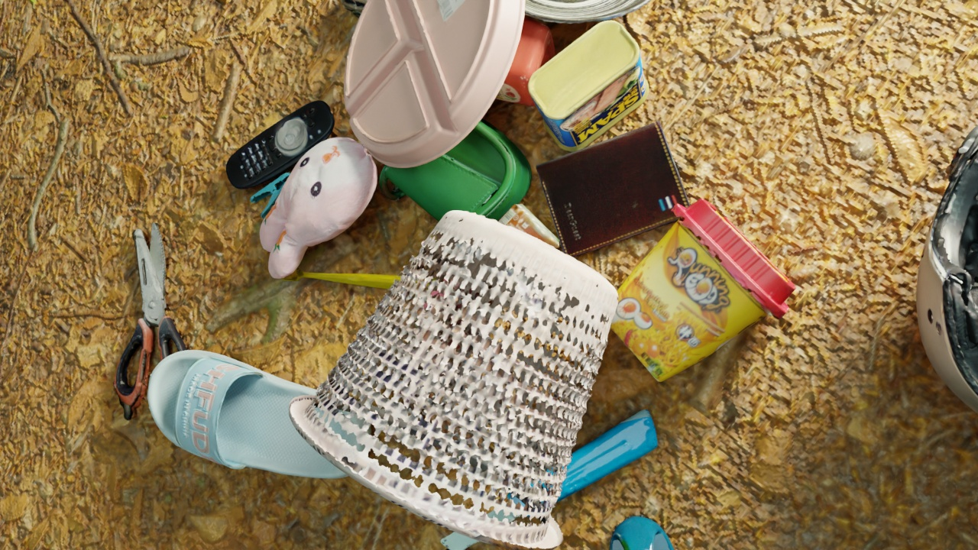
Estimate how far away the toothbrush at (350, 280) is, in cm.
70.8
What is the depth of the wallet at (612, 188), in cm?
64.7
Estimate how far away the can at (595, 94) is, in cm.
63.1
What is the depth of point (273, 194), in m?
0.747
